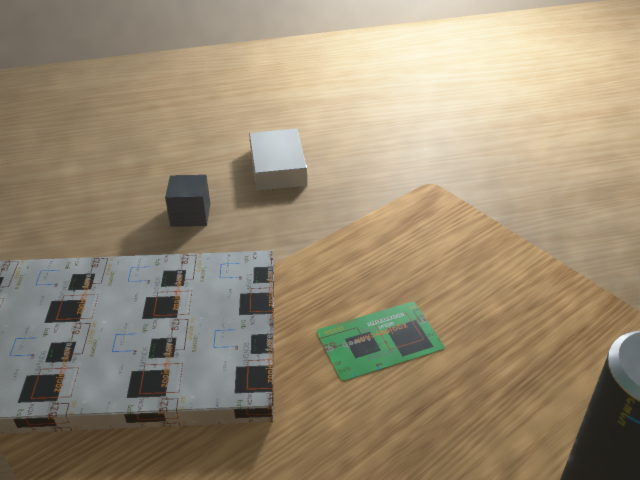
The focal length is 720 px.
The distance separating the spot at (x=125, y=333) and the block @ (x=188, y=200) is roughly fifteen centimetres.
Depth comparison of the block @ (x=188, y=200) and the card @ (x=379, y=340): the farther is the block.
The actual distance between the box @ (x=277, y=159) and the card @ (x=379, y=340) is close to twenty-four centimetres.
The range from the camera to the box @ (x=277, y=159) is seventy-one centimetres.
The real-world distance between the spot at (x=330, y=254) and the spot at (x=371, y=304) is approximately seven centimetres.
